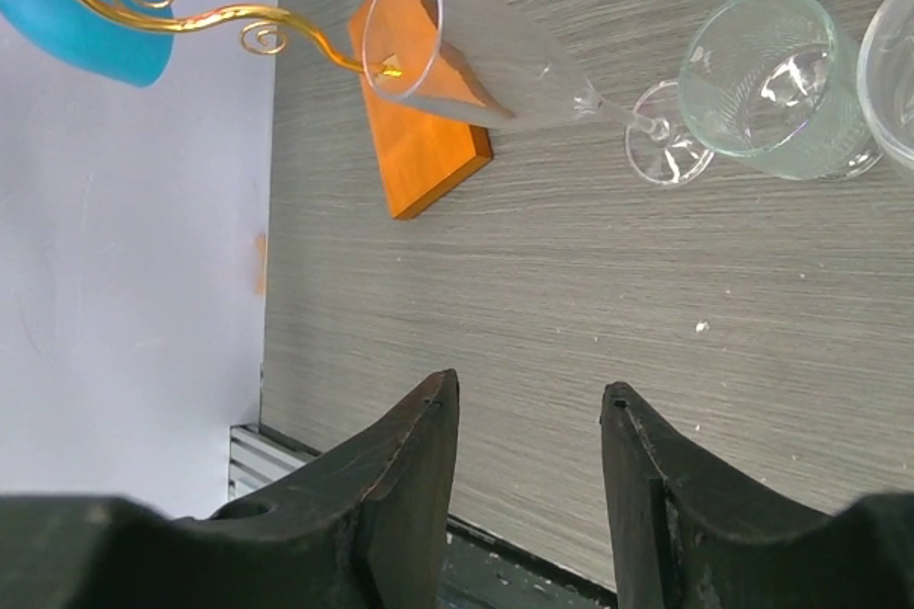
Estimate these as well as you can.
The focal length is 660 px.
(1) How far in front of the end effector tip, along its axis, is the stem near column 654, row 127? Answer in a sentence.
Solution: In the pointing direction, the distance still to close between the jaws and the stem near column 654, row 127 is 27.4 cm.
(2) Quick one: lateral offset from the jaws to the stem near column 654, row 127? Answer in a sentence.
Solution: The arm's lateral step to align the jaws with the stem near column 654, row 127 is 7.5 cm to the right.
